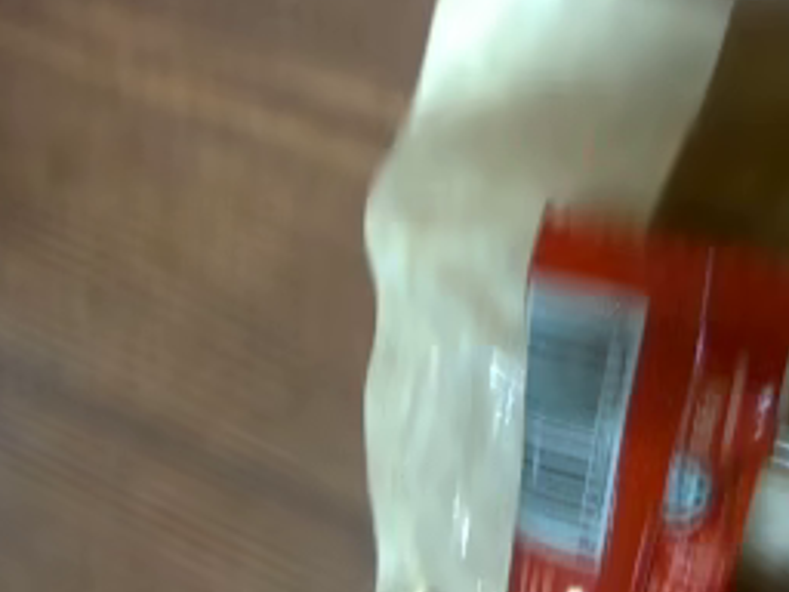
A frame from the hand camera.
> I'm curious how wide the barcode at <580, 356> is. (in centimeters) Digits only.
1.3
> Quick question, how long is the barcode at <580, 356> (centimeters)? Digits only.
3.4
> Measure the barcode at <580, 356> to the red stick pack at <664, 312>, straight line. (in centimeters) Digits only.
1.1
